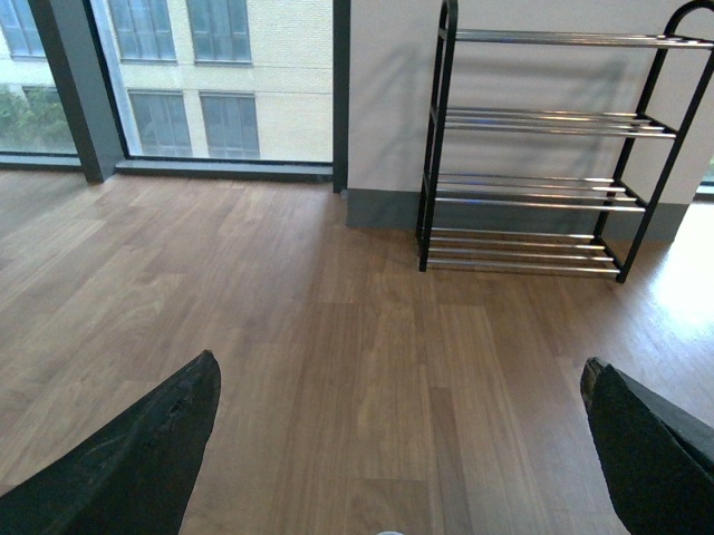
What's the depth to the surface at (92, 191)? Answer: 1.574m
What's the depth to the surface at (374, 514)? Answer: 0.577m
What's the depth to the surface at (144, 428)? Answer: 0.073m
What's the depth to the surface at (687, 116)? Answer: 0.852m
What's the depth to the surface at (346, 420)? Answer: 0.701m
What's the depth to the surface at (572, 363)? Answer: 0.806m
